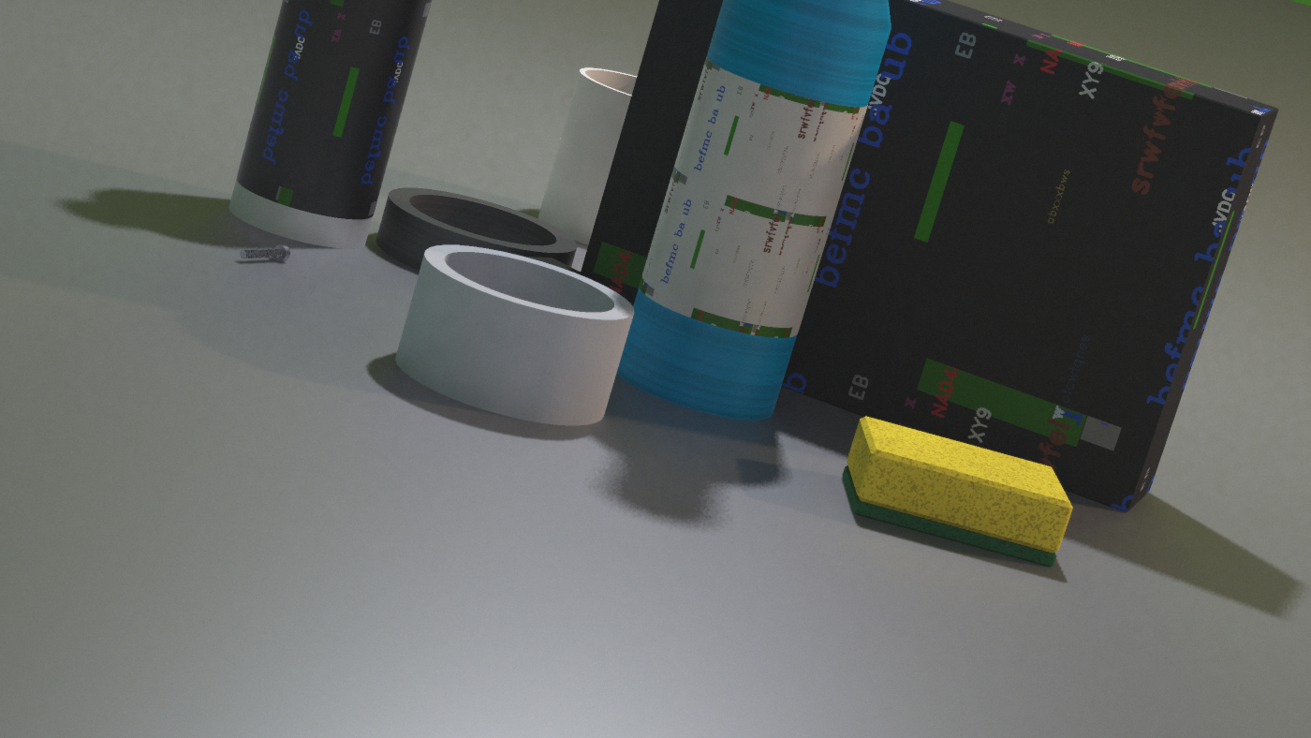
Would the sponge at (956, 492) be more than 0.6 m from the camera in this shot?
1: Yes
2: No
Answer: 1
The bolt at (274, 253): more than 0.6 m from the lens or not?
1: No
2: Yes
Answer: 2
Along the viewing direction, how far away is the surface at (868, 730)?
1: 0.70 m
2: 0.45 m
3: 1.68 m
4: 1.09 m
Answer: 4
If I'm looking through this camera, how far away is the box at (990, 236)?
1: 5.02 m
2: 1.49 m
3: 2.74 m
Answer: 2
